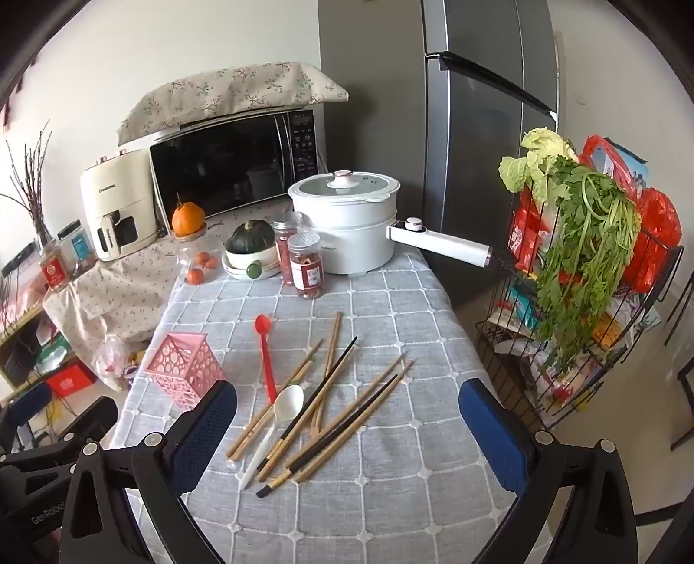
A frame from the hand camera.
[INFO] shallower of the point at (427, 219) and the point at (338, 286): The point at (338, 286)
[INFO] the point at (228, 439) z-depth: 29.1 cm
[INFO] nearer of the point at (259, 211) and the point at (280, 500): The point at (280, 500)
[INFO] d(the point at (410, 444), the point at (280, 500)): 16.5 cm
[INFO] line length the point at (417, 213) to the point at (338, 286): 32.4 cm
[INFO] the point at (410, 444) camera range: 28.3 cm
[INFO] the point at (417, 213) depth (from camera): 67.4 cm
